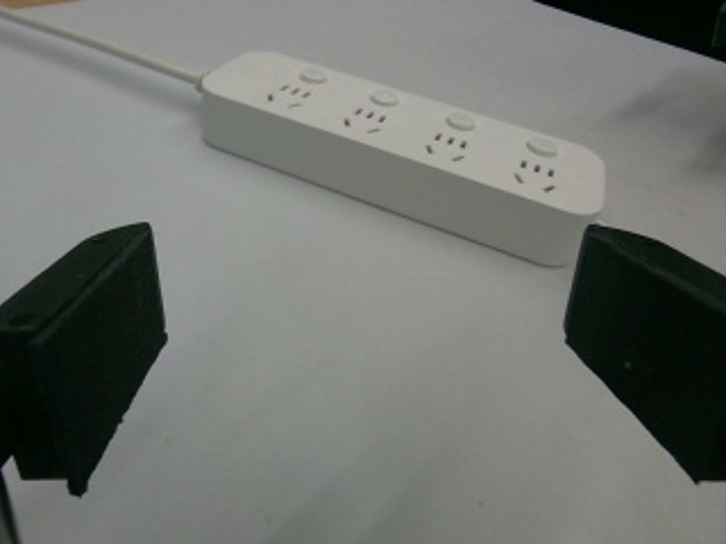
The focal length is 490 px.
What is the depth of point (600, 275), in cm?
8.8
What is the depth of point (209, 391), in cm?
16.0
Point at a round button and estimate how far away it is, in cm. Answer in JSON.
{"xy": [461, 121], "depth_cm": 25.0}
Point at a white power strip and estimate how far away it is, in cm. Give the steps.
Pixel: (484, 177)
Endpoints: (203, 86), (595, 216)
Span in the image = sqrt((595 - 203)^2 + (216 - 86)^2) = 413 px
Actual span ≈ 19.3 cm
Depth = focal length * actual span / span in the image = 490 * 19.3 / 413 = 22.9 cm
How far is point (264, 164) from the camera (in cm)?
25.7
